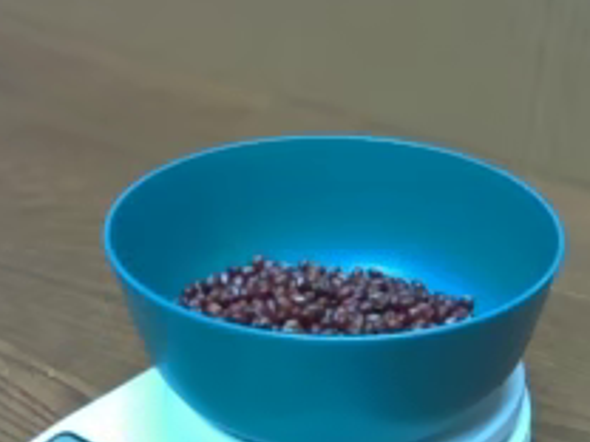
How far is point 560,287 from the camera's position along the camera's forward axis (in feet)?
1.692

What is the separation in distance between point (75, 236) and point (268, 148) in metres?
0.189

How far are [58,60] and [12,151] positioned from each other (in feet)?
0.702

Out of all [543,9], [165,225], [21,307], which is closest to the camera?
[165,225]

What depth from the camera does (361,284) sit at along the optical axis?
40.5 centimetres

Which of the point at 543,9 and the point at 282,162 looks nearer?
the point at 282,162

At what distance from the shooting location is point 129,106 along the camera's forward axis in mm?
772

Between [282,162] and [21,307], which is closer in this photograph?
[282,162]

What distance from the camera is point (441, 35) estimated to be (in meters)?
0.693

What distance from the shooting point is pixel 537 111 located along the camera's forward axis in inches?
25.97

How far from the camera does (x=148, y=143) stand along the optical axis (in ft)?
2.312

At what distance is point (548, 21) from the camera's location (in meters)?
0.634

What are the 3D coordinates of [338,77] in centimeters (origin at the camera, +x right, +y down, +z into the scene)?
(3.9, -11.5, 76.4)

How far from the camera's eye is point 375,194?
0.426 m

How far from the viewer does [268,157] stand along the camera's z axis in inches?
16.56

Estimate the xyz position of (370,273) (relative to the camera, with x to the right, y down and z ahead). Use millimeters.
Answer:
(35, 24, 415)

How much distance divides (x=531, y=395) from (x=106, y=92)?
0.492 meters

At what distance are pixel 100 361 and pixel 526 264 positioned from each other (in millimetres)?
206

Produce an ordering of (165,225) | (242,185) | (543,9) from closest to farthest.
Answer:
(165,225) → (242,185) → (543,9)

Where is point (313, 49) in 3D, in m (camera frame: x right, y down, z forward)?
(0.019, -0.138, 0.773)

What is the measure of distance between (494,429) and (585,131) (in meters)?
0.359

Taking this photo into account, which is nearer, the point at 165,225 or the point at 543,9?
the point at 165,225

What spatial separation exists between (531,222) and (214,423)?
14.7 cm
